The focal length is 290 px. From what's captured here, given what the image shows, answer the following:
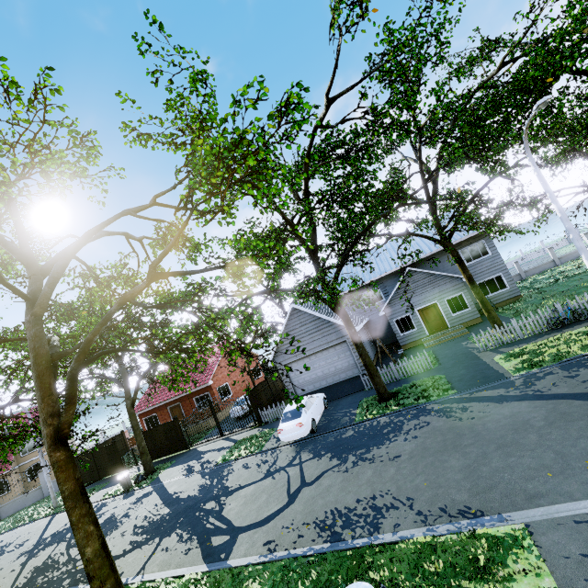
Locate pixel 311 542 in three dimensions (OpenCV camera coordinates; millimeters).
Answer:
(453, 6284, 7434)

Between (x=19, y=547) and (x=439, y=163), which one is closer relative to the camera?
(x=439, y=163)

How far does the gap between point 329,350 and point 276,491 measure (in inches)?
419

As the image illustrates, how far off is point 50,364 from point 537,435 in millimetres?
12857

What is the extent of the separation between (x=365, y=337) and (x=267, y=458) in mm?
12580

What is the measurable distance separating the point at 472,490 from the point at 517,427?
9.10 feet

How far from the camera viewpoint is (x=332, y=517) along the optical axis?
26.2 feet

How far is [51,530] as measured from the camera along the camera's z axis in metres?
17.4

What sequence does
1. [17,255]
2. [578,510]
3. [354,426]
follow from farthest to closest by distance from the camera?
1. [354,426]
2. [17,255]
3. [578,510]

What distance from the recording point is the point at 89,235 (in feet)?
30.2

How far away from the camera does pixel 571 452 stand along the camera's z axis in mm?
6691

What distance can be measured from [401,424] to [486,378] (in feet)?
14.1

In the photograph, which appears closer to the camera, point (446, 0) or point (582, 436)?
point (582, 436)

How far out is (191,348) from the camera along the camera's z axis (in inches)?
428

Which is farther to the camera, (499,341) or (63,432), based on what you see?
(499,341)

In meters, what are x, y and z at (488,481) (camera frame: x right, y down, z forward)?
(4.55, 4.40, 6.89)

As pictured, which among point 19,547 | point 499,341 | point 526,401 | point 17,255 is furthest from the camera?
point 19,547

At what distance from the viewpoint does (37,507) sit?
2520 cm

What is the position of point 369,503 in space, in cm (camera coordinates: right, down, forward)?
(203, 563, 789)

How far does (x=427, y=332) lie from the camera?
22641 millimetres

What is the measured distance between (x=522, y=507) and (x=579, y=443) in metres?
2.42

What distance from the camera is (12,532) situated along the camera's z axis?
68.5 ft

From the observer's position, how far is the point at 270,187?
23.2 ft
